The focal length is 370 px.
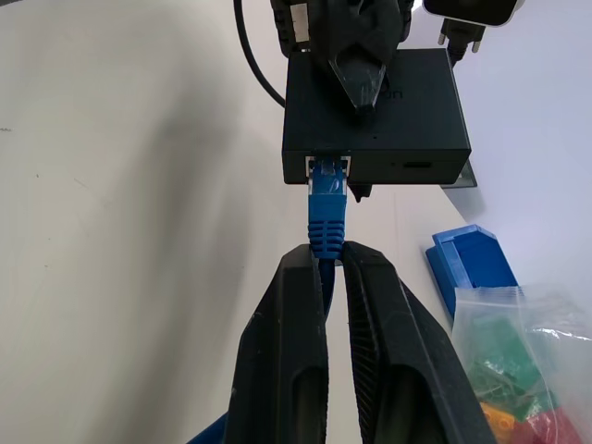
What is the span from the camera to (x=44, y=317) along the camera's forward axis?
14.1cm

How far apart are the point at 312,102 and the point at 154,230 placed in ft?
0.40

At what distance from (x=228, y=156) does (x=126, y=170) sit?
0.299ft

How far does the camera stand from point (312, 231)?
10.6 cm

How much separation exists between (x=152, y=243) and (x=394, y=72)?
5.69 inches

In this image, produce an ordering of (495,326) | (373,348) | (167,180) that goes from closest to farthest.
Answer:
(373,348)
(167,180)
(495,326)

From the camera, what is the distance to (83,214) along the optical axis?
0.17 m

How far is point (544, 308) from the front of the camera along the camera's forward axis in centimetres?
38.9

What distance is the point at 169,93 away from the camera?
254 mm

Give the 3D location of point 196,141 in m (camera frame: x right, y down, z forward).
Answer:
(-0.067, -0.058, 0.256)

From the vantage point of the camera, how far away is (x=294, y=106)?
11.7cm

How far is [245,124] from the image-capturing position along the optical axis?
313 millimetres

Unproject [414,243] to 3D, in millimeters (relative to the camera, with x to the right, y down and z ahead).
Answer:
(190, 32, 561)

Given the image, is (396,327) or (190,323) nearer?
(396,327)

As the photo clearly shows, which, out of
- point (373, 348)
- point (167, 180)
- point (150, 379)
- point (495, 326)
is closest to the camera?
point (373, 348)

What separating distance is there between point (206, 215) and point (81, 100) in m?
0.10

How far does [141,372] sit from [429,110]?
0.16 m

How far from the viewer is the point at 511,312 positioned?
396 mm

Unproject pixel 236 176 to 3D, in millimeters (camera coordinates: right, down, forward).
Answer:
(-42, -36, 275)

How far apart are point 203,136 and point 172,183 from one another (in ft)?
0.19

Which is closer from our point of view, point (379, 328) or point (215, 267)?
point (379, 328)

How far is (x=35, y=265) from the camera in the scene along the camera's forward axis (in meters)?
0.15

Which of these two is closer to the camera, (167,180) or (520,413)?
(167,180)
